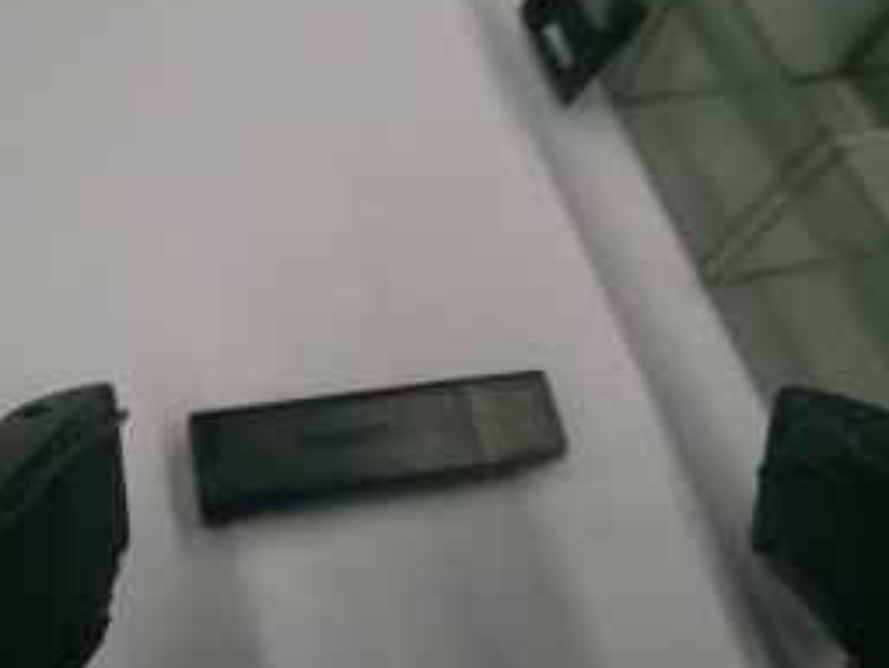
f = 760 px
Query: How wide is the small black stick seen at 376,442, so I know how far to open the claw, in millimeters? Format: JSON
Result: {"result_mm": 15}
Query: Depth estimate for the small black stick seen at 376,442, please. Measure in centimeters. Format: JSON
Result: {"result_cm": 12.1}
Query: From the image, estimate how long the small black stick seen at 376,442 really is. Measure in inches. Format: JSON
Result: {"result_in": 2.4}
